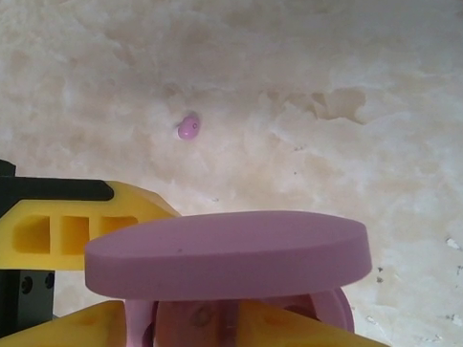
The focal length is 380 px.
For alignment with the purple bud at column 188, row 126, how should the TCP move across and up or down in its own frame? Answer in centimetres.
0.9 cm to the right / 3.3 cm down
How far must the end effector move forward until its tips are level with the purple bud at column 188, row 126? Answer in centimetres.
around 25.3 cm
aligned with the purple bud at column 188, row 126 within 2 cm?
no
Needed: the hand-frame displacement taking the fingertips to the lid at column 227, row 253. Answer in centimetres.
0.7 cm to the right / 3.3 cm up / 1.7 cm back
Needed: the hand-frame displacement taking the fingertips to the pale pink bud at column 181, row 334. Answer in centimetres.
0.0 cm to the left / 0.0 cm down / 0.4 cm back
